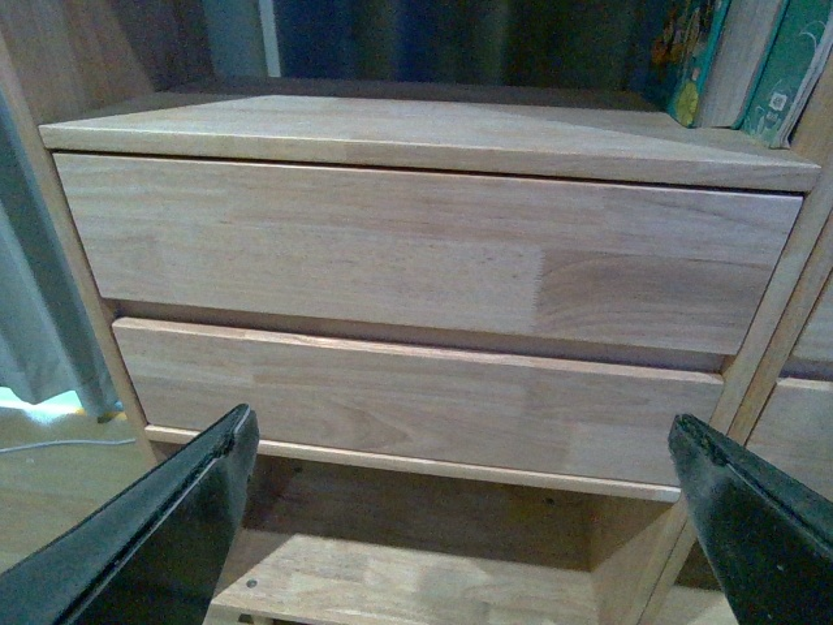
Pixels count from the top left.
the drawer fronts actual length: 0.549 metres
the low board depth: 0.730 metres
